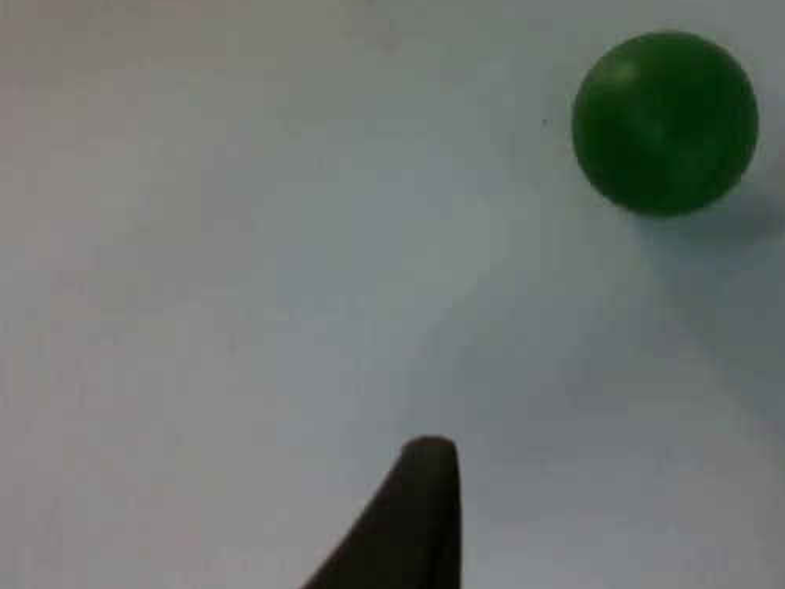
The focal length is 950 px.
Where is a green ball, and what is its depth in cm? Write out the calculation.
Location: (664, 110)
Endpoints: (573, 124), (757, 124)
Apparent size = 757 - 573 = 184 px
Physical size ≈ 4.2 cm
Distance from the camera = focal length · physical size / apparent size = 950 · 4.2 / 184 = 21.7 cm
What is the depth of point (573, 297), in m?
0.241
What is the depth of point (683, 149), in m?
0.210
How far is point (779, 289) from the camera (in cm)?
24.3
